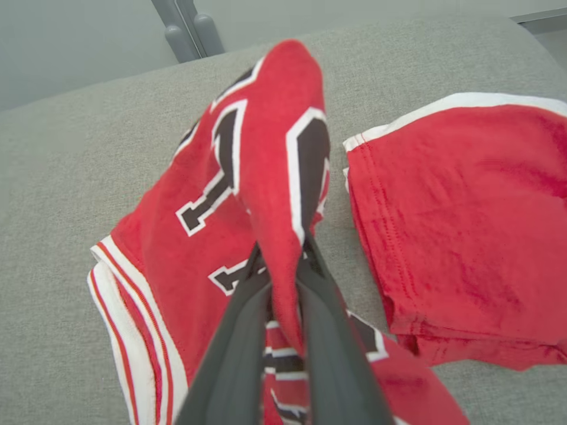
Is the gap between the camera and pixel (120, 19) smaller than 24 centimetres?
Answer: no
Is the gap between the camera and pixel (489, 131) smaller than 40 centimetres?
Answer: yes
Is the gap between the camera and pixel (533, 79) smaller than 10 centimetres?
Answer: no
